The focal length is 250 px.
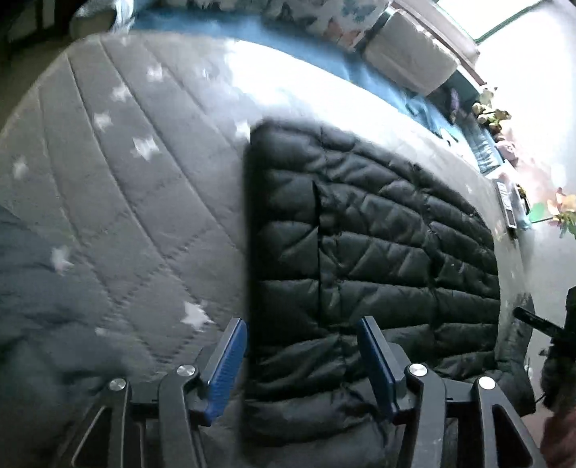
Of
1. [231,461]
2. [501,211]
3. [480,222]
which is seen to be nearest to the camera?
[231,461]

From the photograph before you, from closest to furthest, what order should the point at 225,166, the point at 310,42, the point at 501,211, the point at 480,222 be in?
1. the point at 225,166
2. the point at 480,222
3. the point at 501,211
4. the point at 310,42

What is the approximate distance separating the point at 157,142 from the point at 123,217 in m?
0.099

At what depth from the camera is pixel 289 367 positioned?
188mm

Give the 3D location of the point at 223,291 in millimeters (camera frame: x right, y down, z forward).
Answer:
(-60, 52, 221)

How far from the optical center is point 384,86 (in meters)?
1.435

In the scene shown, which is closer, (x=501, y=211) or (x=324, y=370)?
(x=324, y=370)

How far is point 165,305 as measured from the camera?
19.5 centimetres

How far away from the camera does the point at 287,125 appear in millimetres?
273

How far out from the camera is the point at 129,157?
227 mm

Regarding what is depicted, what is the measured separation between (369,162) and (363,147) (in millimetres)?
26

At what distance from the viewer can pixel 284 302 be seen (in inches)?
8.14

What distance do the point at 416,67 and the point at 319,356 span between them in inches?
86.82

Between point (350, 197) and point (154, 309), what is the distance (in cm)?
22.7

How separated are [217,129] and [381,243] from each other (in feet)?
0.796

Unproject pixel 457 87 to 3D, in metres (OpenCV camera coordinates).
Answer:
(1.557, -1.433, 1.620)

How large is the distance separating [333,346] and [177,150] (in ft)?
0.872

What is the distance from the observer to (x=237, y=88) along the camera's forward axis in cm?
32.4

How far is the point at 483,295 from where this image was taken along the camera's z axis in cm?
34.6

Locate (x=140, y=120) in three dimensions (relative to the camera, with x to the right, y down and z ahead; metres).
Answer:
(-0.183, -0.145, 0.246)

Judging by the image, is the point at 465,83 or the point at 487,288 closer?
the point at 487,288

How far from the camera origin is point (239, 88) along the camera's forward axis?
32.6 centimetres

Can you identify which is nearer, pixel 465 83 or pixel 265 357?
pixel 265 357
